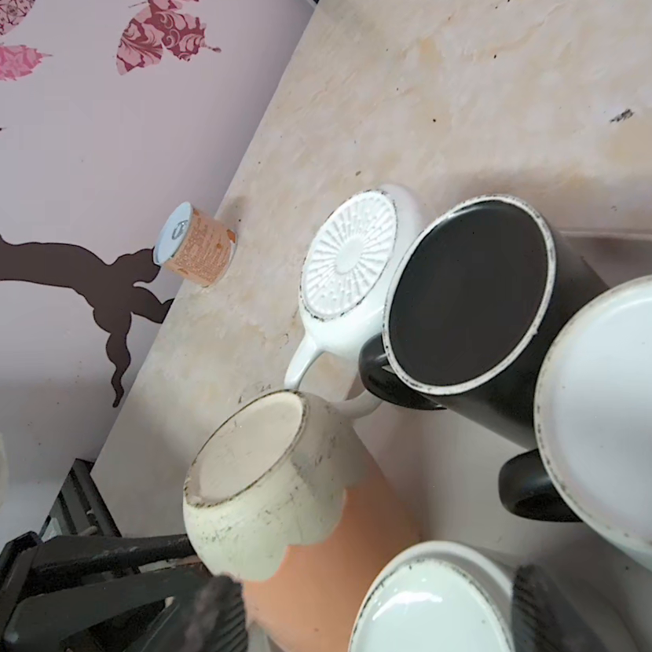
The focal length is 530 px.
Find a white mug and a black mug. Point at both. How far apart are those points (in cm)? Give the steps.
White mug: at (362, 239), depth ≈ 28.2 cm
Black mug: at (493, 285), depth ≈ 19.5 cm
Difference in the image plane ≈ 5.6 cm
Depth difference = 28.2 - 19.5 = 8.7 cm
Straight-line distance = √(difference in the image plane² + depth difference²) = √(5.6² + 8.7²) = 10.3 cm
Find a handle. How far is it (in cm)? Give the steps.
Pixel: (530, 498)
Edge pixels: (510, 460), (547, 521)
Size in pixels = √((547 - 510)² + (521 - 460)²) = 71 px
Physical size ≈ 2.6 cm
Depth = focal length × physical size / size in pixels = 530 × 2.6 / 71 = 19.4 cm
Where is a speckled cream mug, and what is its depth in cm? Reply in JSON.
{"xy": [294, 514], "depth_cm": 22.7}
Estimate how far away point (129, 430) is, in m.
0.615
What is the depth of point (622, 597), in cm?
21.0
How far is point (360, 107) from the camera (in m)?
0.545
